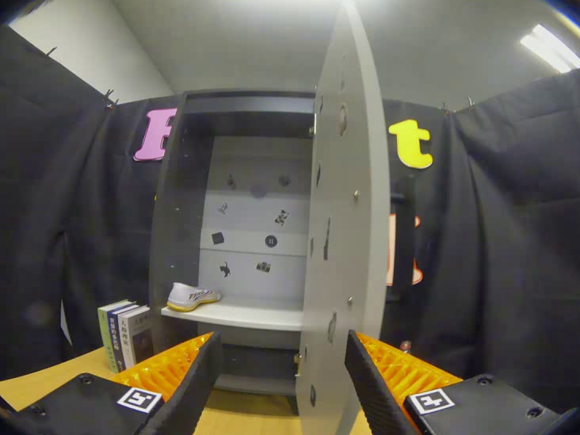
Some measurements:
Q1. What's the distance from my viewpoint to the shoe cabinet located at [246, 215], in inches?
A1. About 31.5 inches

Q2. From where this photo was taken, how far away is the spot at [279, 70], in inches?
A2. About 79.1 inches

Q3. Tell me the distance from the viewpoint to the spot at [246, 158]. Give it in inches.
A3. About 33.2 inches

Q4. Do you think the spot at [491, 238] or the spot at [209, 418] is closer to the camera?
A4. The spot at [209, 418]

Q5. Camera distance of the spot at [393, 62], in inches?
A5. About 64.7 inches

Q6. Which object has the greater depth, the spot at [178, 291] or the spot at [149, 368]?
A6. The spot at [178, 291]

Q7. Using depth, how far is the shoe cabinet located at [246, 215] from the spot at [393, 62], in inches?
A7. About 77.1 inches

